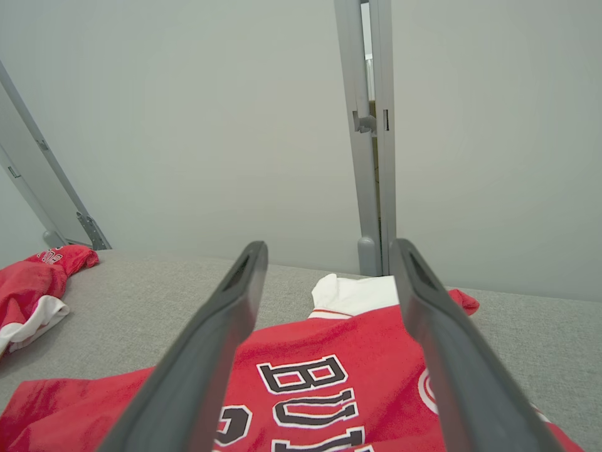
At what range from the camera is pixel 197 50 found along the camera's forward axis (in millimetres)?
587

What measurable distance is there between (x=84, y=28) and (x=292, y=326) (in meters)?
0.791

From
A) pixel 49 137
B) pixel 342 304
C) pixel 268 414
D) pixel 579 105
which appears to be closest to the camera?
pixel 268 414

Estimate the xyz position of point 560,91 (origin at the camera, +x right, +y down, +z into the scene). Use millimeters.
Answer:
(353, -183, 392)

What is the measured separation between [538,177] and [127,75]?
0.826 metres

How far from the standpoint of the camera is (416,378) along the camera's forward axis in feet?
0.731

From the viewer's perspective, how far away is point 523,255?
0.530 m

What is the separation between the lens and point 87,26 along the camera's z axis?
2.170 ft

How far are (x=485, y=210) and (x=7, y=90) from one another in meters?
1.266

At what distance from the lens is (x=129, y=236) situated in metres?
1.050

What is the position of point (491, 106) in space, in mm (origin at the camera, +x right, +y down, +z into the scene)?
(281, -177, 437)

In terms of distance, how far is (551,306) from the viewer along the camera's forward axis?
0.293m

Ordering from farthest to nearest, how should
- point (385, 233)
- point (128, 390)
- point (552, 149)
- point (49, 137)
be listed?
point (49, 137) > point (385, 233) > point (552, 149) > point (128, 390)

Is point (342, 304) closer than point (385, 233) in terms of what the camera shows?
Yes

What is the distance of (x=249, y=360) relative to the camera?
0.268m

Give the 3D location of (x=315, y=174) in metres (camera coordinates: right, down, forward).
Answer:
(0.030, -0.104, 0.627)

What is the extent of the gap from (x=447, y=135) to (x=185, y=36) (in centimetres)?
50.6

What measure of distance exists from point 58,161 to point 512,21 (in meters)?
1.201

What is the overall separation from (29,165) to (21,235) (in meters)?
0.213

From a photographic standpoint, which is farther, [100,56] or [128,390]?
[100,56]

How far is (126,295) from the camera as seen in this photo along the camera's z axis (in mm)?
426

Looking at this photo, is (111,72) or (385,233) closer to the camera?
(385,233)

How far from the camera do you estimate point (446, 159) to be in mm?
503
